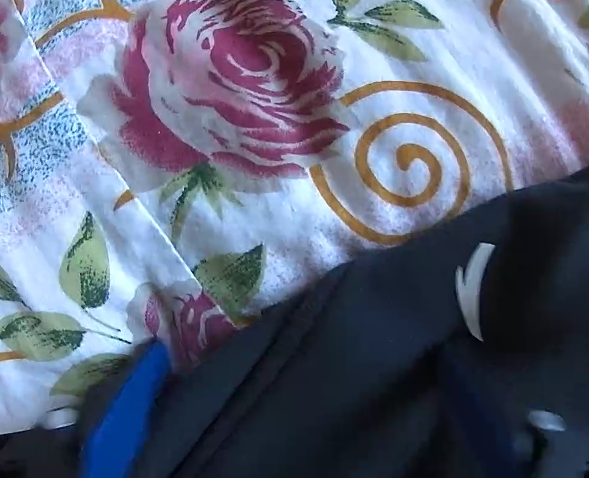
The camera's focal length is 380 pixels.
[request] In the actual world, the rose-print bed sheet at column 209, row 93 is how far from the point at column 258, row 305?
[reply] 11.6 cm.
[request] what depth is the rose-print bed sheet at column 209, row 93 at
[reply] 18.3 cm.
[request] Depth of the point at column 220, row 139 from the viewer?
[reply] 18.8 cm.
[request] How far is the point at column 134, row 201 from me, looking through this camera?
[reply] 18.2 cm.
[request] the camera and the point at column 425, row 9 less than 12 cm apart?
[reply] Nope.
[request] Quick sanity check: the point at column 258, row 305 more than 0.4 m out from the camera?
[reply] Nope.
